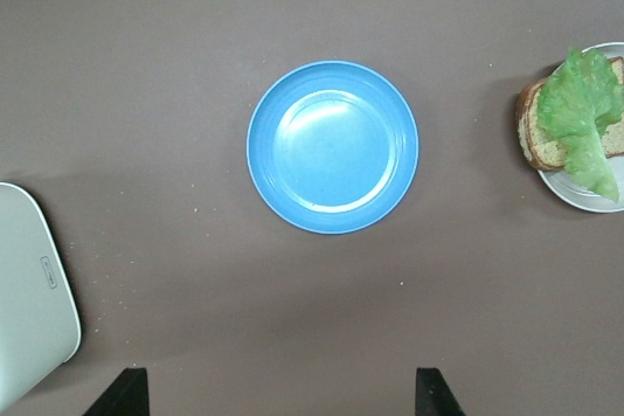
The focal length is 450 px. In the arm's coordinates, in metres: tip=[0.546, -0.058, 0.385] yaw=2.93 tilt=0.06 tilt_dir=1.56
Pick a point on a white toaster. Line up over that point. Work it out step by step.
White toaster: at (6, 317)
Spot straight below the gripper: (299, 211)
Gap right in the image ≈ -0.279 m
Gap up in the image ≈ -0.076 m
Image right, in the arm's axes = (cos(yaw), sin(yaw)) = (cos(2.93), sin(2.93)) = (-0.978, 0.210)
Image up, in the arm's axes = (-sin(yaw), cos(yaw)) = (-0.210, -0.978)
Move = gap right × image right + gap up × image up = -0.279 × (-0.978, 0.210) + (-0.076) × (-0.210, -0.978) = (0.289, 0.016) m
Goal = tip + move = (0.546, -0.058) + (0.289, 0.016) = (0.835, -0.042) m
Length of the move = √(0.289² + 0.016²) = 0.289 m
Already lined up (within 0.02 m)? 0.289 ≥ 0.02, so no
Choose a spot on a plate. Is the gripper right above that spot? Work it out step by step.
Plate: at (333, 131)
Spot straight below the gripper: (299, 211)
Gap right in the image ≈ 0.042 m
Gap up in the image ≈ 0.094 m
Image right, in the arm's axes = (cos(yaw), sin(yaw)) = (cos(2.93), sin(2.93)) = (-0.978, 0.210)
Image up, in the arm's axes = (-sin(yaw), cos(yaw)) = (-0.210, -0.978)
Move = gap right × image right + gap up × image up = 0.042 × (-0.978, 0.210) + 0.094 × (-0.210, -0.978) = (-0.061, -0.083) m
Goal = tip + move = (0.546, -0.058) + (-0.061, -0.083) = (0.485, -0.141) m
Length of the move = √((-0.061)² + (-0.083)²) = 0.103 m
Lined up (within 0.02 m)? 0.103 ≥ 0.02, so no
